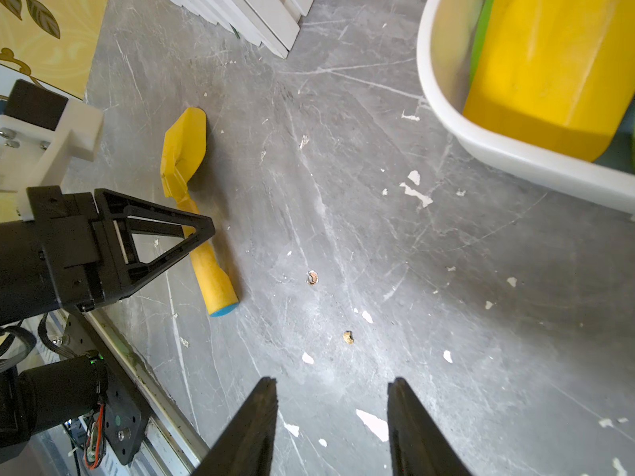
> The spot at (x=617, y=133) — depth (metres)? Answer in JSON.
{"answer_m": 0.110}
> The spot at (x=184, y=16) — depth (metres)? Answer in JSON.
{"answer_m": 0.311}
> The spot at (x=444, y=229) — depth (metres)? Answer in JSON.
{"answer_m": 0.168}
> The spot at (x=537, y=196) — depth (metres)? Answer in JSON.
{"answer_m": 0.146}
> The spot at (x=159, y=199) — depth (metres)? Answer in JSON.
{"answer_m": 0.316}
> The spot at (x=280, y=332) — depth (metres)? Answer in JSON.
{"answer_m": 0.225}
